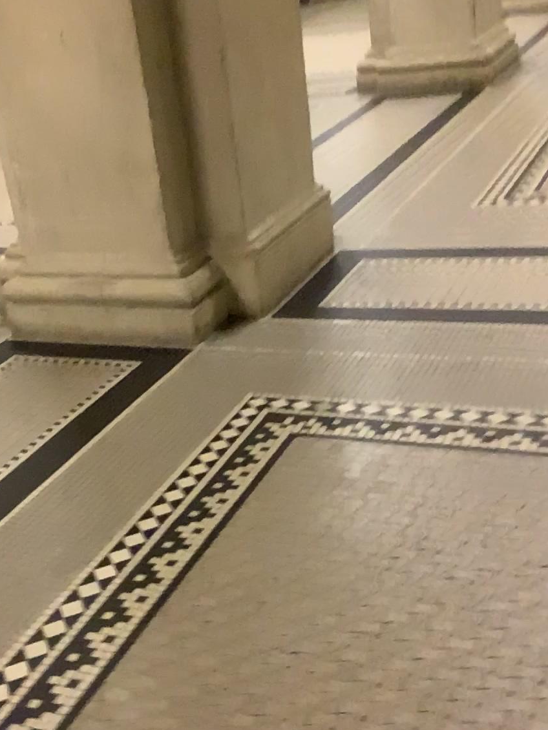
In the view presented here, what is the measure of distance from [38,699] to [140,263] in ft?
5.72

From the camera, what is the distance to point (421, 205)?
4313 millimetres

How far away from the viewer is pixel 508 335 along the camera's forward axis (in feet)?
9.63

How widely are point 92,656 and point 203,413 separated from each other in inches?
39.3

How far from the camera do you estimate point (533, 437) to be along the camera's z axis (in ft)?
7.73

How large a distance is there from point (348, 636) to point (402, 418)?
83 centimetres

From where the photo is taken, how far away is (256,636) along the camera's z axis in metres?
1.81

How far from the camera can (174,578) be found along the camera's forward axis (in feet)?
6.59

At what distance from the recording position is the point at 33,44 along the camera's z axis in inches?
121

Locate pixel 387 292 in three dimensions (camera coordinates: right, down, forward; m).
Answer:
(0.37, -0.24, 3.42)

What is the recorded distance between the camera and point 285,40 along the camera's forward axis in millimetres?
3566

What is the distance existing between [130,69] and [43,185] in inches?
19.7

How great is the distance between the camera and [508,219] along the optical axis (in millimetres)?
3957

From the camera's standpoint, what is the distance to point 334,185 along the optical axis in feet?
15.9

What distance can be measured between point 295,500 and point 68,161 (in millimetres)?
1497

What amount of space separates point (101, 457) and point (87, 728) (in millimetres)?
981

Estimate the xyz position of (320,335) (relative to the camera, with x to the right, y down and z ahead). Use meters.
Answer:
(0.14, -0.09, 3.15)

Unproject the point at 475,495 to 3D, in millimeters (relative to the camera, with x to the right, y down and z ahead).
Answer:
(416, 272, 2171)
